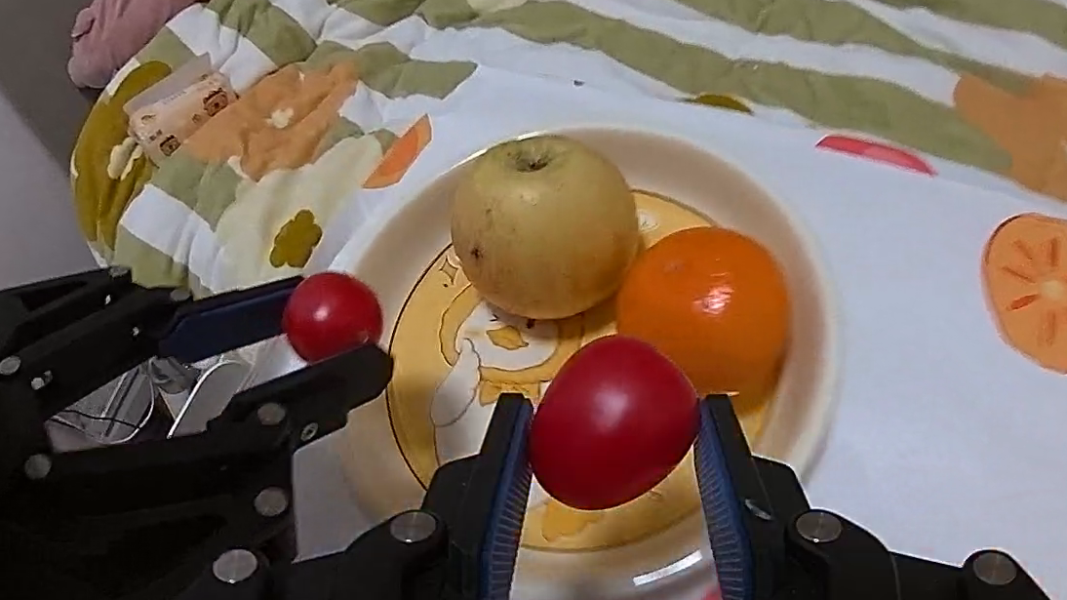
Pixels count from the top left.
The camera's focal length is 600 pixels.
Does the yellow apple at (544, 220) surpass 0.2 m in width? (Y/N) N.
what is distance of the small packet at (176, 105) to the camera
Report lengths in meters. About 0.625 m.
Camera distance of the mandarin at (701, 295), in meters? About 0.187 m.
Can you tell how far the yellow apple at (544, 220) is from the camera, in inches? About 8.1 in.
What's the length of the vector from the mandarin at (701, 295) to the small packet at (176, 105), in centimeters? About 77.8 cm.
